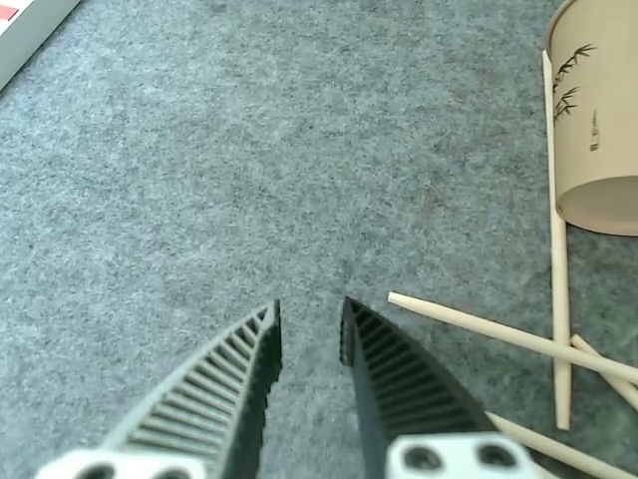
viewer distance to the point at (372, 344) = 109 mm
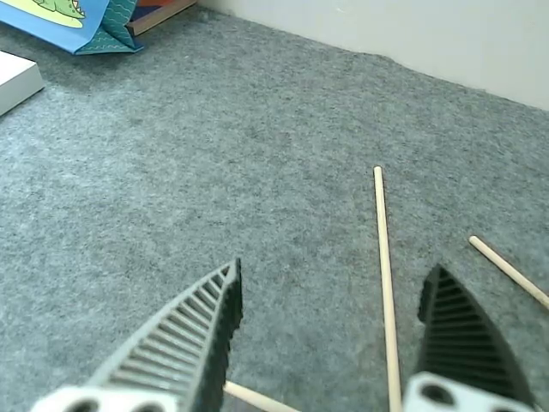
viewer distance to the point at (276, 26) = 450 mm
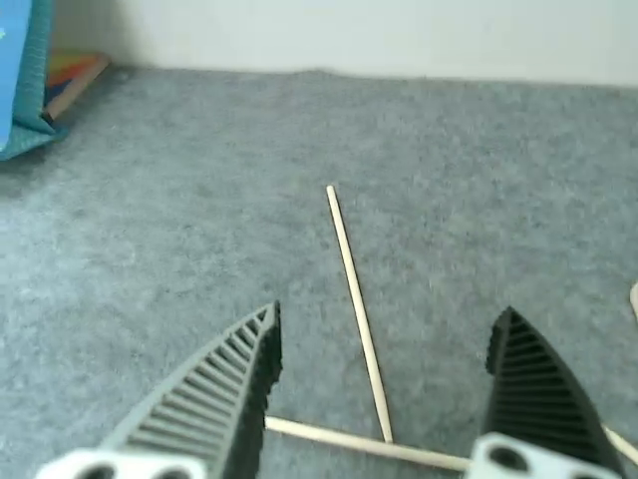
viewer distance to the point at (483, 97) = 426 mm
